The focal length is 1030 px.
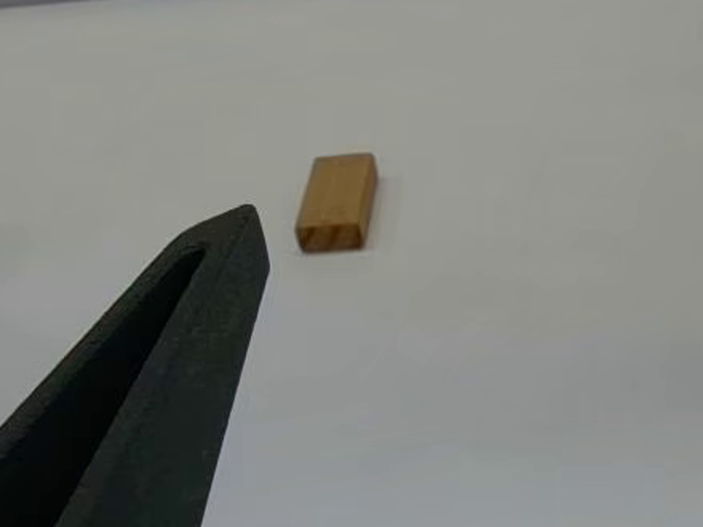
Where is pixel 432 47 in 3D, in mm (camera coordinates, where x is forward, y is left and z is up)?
(612, -49, 127)

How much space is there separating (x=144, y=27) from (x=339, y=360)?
1.234ft

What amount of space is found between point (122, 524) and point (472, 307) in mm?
333

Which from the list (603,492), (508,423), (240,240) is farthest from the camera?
(508,423)

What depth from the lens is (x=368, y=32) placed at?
64.3cm

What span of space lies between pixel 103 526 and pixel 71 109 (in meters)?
0.571

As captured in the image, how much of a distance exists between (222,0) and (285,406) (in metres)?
0.401

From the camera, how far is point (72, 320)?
468 millimetres

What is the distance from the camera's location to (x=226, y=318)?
0.387 ft

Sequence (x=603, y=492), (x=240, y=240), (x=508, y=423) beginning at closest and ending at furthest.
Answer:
(x=240, y=240) < (x=603, y=492) < (x=508, y=423)

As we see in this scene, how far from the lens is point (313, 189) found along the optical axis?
485mm

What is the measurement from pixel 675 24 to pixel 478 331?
27.7 cm

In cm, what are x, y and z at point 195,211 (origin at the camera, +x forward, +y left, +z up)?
(51.6, 7.1, 2.4)

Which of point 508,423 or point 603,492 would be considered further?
point 508,423

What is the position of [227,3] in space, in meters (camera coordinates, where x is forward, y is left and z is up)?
(0.713, 0.077, 0.171)

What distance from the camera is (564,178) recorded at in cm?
47.6

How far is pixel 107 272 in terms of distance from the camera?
491 millimetres

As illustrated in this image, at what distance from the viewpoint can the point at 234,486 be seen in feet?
1.207

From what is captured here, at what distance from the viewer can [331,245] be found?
465 mm

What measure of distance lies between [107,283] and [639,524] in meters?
0.269

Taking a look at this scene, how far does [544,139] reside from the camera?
1.664ft

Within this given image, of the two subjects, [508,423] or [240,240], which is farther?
[508,423]
